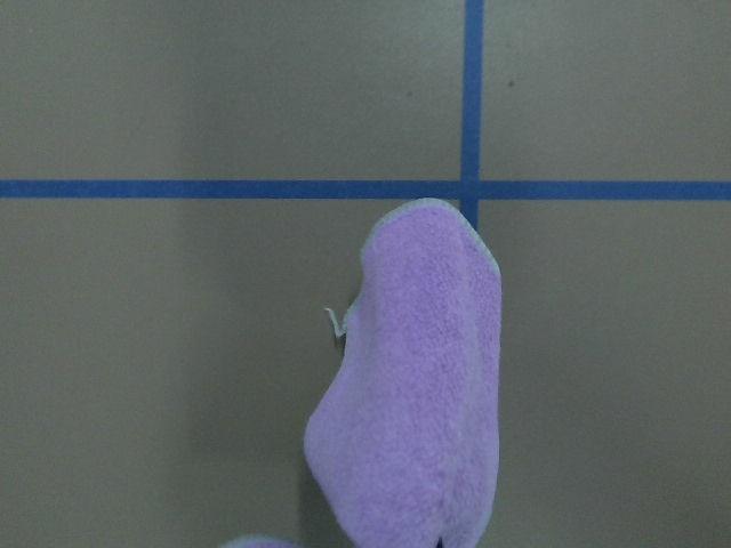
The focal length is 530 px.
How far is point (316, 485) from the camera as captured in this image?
291 millimetres

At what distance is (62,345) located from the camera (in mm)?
297

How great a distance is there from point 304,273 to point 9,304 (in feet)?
0.553

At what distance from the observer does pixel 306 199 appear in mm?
290

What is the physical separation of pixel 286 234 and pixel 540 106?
0.154m

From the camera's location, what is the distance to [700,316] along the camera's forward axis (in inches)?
11.14

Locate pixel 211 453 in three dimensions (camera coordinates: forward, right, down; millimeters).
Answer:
(293, -86, 101)

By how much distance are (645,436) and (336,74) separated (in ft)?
0.849

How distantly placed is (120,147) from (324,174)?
0.115m

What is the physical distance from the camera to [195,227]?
0.962 ft

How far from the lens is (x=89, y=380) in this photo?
0.296m

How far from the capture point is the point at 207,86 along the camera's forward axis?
0.958 ft

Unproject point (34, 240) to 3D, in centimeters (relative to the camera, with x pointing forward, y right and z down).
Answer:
(29.7, -18.7, -1.8)

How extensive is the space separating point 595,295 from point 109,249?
269mm

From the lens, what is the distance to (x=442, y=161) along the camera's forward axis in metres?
0.287

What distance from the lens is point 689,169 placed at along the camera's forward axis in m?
0.282

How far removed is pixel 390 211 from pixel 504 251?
6.6cm

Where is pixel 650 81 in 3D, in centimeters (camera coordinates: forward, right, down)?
(28.2, 15.2, -10.2)
